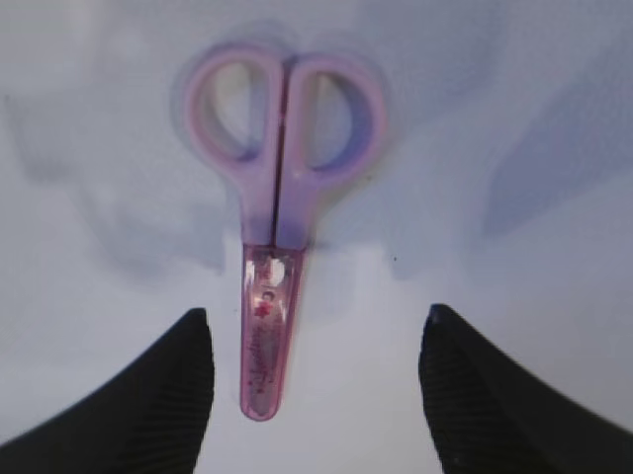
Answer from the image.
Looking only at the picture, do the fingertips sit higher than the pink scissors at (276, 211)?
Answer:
no
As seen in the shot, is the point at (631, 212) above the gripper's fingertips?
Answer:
yes
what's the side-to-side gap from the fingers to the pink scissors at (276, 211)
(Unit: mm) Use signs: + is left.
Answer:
10
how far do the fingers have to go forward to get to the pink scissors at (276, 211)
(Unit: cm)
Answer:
2.9
